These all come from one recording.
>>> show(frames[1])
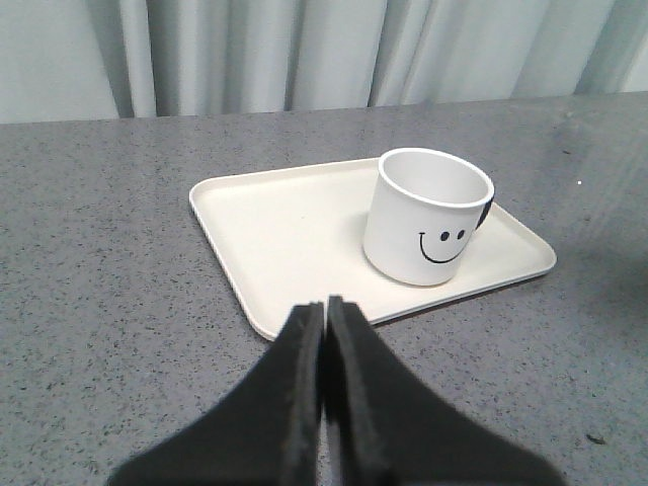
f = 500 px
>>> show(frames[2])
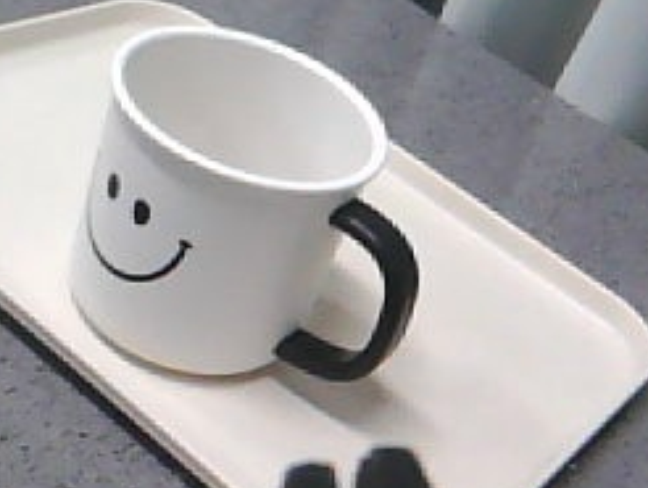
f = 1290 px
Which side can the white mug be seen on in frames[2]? Left.
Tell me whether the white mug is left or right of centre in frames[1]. Right.
